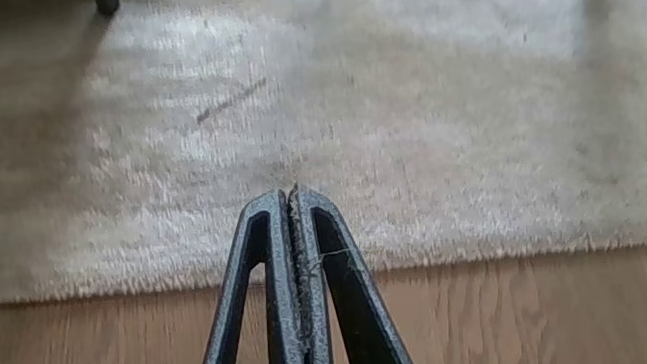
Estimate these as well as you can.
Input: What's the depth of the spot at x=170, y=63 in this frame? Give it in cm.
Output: about 87.1 cm
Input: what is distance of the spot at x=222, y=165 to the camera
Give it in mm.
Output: about 794 mm
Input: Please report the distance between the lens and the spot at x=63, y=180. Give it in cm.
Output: about 77.2 cm
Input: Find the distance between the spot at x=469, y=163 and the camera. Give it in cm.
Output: about 81.7 cm
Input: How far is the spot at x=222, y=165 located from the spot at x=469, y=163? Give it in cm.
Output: about 31.4 cm
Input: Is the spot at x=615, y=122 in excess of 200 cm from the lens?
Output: nope
